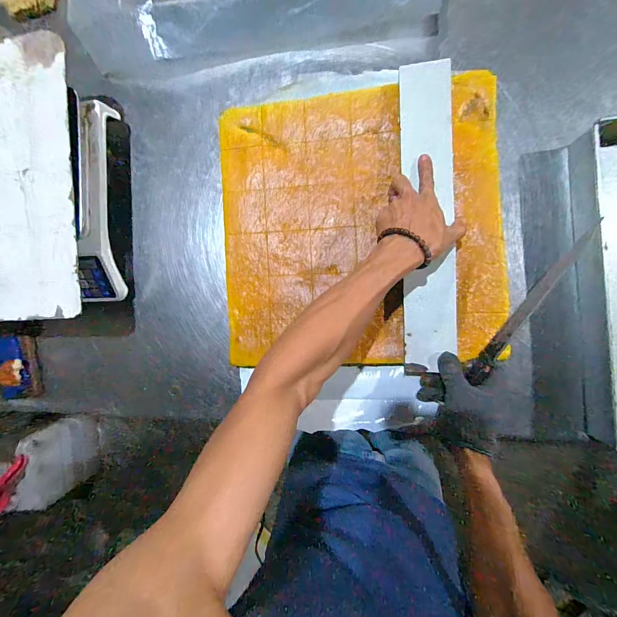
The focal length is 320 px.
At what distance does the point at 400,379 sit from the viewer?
0.51 metres

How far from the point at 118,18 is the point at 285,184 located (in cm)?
39.2

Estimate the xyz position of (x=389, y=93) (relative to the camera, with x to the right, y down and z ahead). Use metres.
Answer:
(0.122, -0.325, 0.478)

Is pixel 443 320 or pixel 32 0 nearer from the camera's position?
pixel 443 320

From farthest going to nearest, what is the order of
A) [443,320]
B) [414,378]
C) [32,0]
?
[32,0] → [414,378] → [443,320]

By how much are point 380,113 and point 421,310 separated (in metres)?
0.31

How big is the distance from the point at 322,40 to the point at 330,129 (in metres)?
0.15

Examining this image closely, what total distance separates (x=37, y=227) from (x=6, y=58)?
0.25 meters

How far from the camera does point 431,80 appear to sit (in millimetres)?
450

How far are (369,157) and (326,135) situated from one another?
7.8 centimetres

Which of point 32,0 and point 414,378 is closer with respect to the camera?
point 414,378

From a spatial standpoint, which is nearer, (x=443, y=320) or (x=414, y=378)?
(x=443, y=320)

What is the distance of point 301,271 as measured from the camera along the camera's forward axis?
508 millimetres

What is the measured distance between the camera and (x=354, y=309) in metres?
0.35

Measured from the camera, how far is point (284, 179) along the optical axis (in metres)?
0.51

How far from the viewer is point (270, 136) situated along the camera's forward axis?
0.51 metres

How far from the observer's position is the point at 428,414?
1.603 feet

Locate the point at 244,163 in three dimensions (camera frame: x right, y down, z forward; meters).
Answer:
(-0.104, -0.236, 0.516)

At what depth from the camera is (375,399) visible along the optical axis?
0.52 meters

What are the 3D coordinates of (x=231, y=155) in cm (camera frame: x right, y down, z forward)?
(-12.5, -24.9, 51.6)

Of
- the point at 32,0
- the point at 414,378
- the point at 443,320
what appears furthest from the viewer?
the point at 32,0

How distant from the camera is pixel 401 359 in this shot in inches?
18.88

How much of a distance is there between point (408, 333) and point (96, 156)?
1.814 ft
